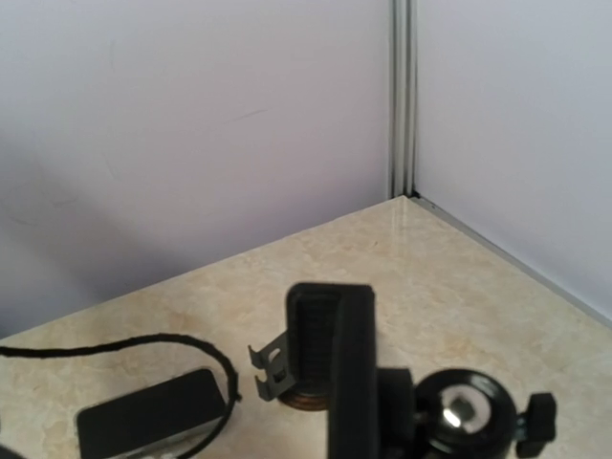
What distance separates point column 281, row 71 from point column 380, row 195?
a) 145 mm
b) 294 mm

b

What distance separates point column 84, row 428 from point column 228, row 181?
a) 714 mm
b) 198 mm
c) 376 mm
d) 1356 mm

c

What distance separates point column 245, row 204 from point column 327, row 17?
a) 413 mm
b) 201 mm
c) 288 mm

c

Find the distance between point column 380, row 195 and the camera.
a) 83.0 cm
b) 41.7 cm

a

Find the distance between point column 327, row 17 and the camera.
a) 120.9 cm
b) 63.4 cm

b

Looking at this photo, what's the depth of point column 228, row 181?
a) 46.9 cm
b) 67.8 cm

b

